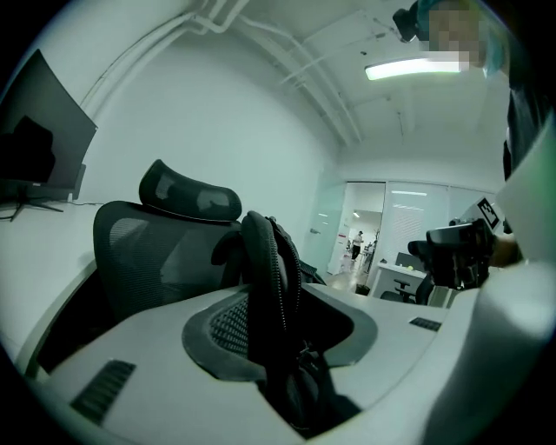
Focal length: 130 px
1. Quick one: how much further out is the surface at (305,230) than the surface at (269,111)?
roughly 87 cm
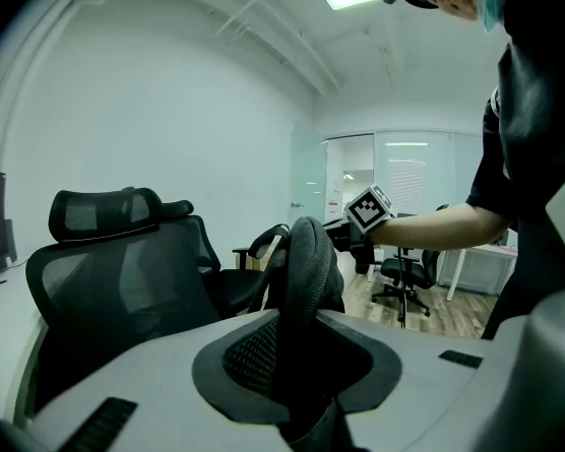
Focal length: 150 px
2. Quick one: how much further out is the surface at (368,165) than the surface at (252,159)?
roughly 62 cm
